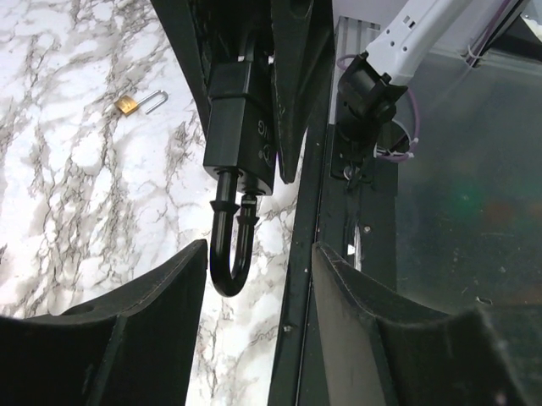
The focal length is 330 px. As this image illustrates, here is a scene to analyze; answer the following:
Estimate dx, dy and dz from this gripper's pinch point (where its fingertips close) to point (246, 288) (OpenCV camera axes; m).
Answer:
(-0.031, 0.091, 0.302)

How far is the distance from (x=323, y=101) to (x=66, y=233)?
47.4 centimetres

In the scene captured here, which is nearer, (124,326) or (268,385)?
(124,326)

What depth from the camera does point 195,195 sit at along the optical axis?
0.50m

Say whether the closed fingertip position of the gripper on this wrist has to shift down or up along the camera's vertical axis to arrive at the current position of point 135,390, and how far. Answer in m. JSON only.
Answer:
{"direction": "down", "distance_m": 0.022}

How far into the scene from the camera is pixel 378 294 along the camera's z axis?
0.282ft

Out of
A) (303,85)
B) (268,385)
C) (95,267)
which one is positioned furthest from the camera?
(95,267)

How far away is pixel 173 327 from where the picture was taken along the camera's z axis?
0.312 feet

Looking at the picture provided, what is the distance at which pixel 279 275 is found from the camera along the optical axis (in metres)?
0.46

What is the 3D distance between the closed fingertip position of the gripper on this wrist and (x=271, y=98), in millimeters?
69

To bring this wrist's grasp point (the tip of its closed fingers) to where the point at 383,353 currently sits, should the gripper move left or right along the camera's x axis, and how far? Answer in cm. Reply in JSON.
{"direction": "right", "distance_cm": 2.3}

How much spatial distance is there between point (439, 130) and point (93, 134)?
0.60 meters

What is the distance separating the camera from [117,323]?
0.213ft

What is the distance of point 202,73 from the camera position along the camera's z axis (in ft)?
0.49

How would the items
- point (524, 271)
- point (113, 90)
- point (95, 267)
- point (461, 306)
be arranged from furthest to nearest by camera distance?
point (113, 90) → point (524, 271) → point (461, 306) → point (95, 267)

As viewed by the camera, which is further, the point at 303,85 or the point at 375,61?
the point at 375,61

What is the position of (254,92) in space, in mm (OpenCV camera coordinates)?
(-8, -49, 141)

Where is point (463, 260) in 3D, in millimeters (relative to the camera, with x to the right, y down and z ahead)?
(293, 82, 507)

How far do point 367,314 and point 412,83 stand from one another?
0.70 m

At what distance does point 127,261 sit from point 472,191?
56.0 cm

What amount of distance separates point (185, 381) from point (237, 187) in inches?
3.28

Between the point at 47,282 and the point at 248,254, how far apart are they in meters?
0.39

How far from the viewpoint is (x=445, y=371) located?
0.04 m

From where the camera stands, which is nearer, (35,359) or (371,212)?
(35,359)

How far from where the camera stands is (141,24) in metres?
0.64

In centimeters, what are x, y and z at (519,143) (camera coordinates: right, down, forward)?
(47.0, -12.2, 62.5)

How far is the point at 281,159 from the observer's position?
0.16 m
